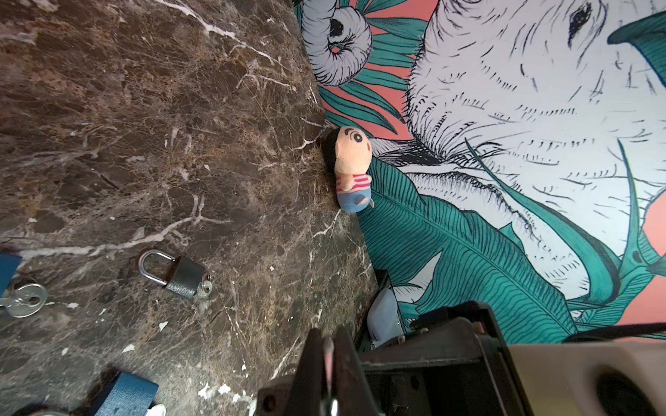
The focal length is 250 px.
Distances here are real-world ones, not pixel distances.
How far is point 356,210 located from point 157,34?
1.380 feet

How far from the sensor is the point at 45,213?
18.1cm

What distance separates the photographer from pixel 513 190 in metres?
0.55

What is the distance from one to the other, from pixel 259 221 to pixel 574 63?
598 millimetres

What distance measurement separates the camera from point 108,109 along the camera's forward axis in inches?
8.83

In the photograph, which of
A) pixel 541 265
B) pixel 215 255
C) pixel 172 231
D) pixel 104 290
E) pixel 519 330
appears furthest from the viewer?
pixel 519 330

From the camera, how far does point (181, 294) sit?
0.25m

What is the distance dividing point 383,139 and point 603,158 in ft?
1.34

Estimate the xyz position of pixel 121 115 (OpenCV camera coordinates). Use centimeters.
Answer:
(-20.4, -8.3, 23.2)

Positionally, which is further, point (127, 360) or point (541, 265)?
point (541, 265)

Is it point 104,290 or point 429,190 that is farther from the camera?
point 429,190

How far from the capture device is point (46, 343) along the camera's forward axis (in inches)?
6.86

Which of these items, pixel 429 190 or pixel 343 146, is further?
pixel 429 190

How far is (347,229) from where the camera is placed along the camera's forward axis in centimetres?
58.4

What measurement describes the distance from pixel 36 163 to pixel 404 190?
0.62m

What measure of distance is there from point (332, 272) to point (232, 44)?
15.88 inches

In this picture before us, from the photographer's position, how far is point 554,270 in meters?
0.56

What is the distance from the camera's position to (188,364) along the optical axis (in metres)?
0.25

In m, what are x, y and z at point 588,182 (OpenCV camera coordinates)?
(0.483, -0.046, 0.487)

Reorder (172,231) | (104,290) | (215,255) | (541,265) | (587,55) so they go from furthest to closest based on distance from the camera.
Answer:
(541,265) → (587,55) → (215,255) → (172,231) → (104,290)

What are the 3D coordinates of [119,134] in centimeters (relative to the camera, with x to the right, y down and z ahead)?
(-20.2, -6.5, 22.9)

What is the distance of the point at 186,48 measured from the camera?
303mm

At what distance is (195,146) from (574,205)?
0.68 meters
